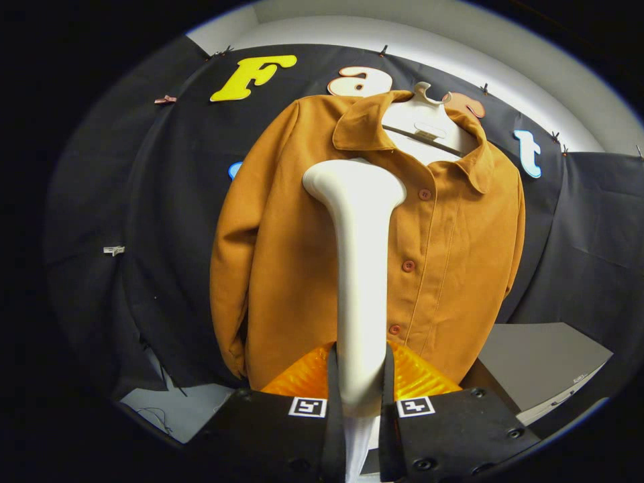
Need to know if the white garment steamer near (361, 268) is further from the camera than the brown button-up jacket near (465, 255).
no
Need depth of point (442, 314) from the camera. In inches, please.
about 9.6 inches
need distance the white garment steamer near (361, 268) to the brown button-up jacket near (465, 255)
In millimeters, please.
about 202 millimeters
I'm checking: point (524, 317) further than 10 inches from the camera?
yes
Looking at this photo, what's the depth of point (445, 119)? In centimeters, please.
about 24.8 centimeters
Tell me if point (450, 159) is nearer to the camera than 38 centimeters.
yes
